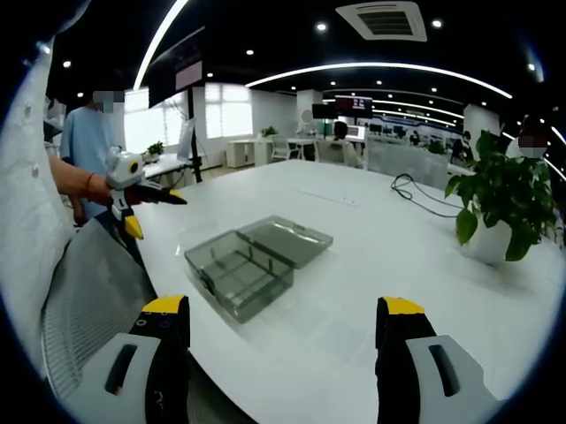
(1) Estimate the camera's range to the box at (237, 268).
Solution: The camera is 0.321 m from the box at (237, 268).
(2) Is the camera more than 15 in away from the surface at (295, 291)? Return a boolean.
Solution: false
